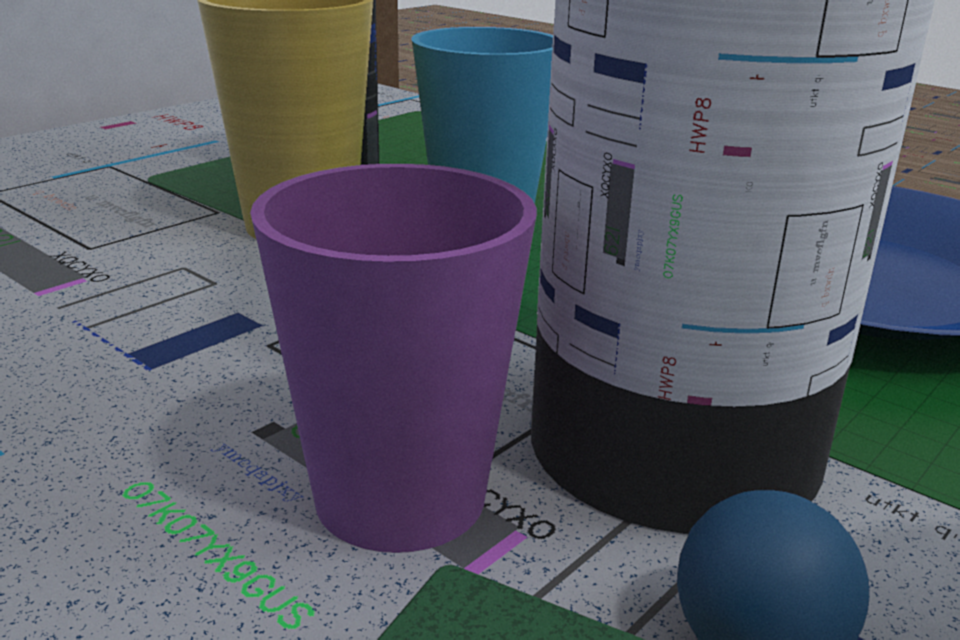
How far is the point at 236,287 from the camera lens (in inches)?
14.96

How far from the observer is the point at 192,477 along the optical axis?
265 millimetres

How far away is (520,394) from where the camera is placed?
0.310 meters

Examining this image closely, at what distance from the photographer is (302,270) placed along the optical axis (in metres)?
0.199

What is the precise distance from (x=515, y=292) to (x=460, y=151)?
219 millimetres

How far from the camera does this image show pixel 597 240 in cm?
22.6

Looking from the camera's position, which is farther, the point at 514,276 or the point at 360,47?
the point at 360,47

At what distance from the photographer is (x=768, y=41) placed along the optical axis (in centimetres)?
19.1

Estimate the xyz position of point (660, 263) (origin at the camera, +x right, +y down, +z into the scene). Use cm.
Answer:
(4.2, -1.3, 21.7)

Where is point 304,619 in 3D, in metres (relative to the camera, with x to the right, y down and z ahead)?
(-0.041, 0.070, 0.218)

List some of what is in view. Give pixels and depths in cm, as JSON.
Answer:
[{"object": "ball", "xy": [772, 572], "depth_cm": 18.6}]

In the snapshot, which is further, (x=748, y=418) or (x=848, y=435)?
(x=848, y=435)

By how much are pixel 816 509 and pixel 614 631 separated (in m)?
0.051

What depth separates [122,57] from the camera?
69.2cm

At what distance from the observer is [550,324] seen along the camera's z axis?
253 mm

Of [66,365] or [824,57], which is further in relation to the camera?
[66,365]

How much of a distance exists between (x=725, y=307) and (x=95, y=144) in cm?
45.2

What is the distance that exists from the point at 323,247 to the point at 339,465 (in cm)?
5.8
